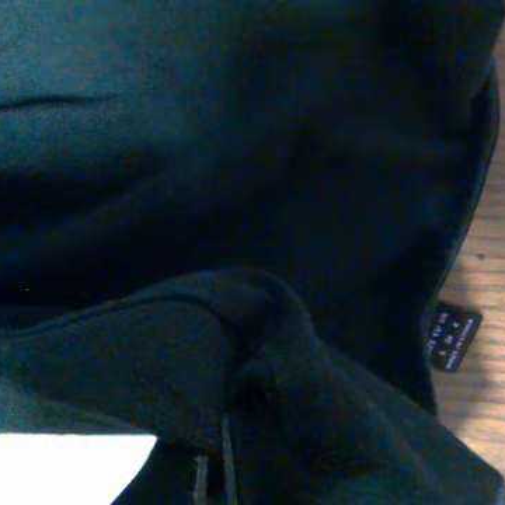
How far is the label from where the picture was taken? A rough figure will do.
About 5 inches.

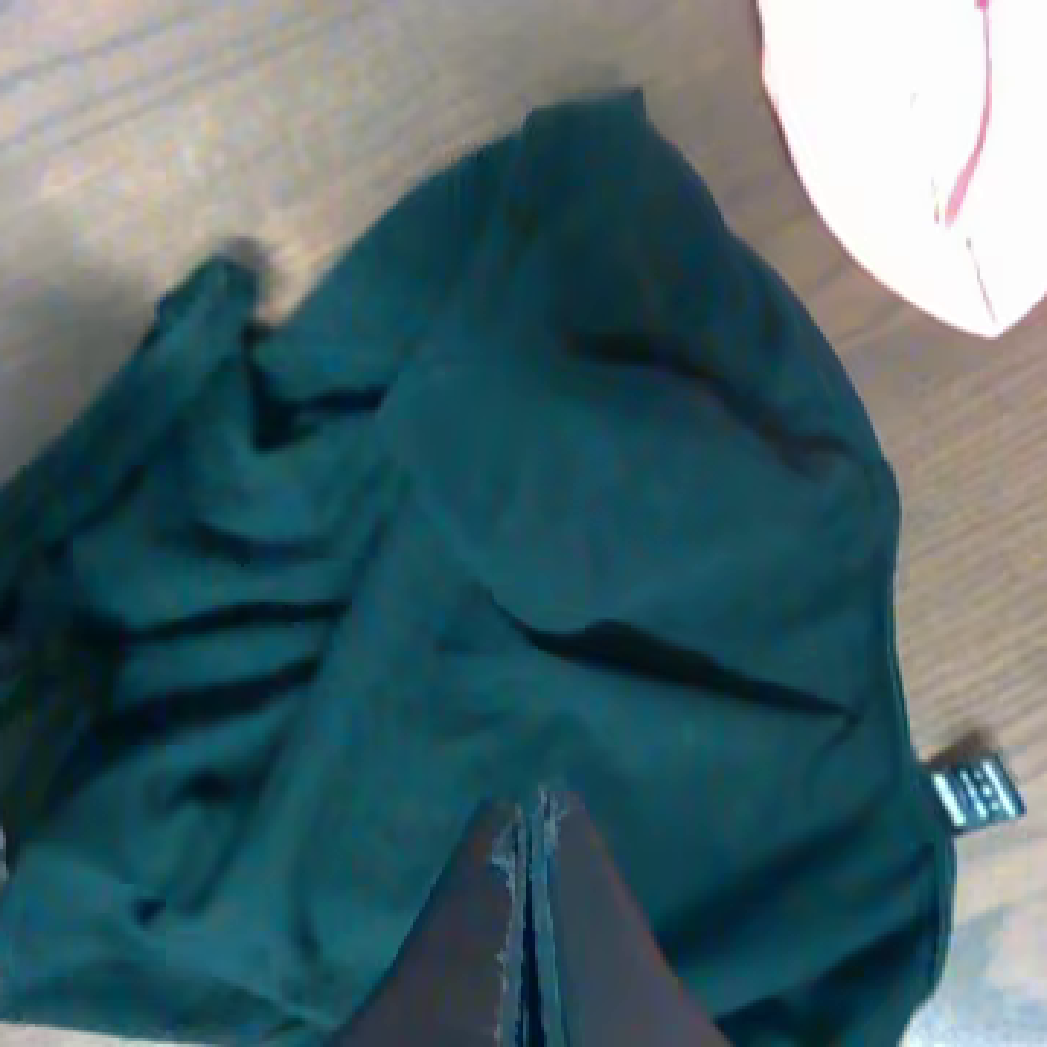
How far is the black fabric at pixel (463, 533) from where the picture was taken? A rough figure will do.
About 12 inches.

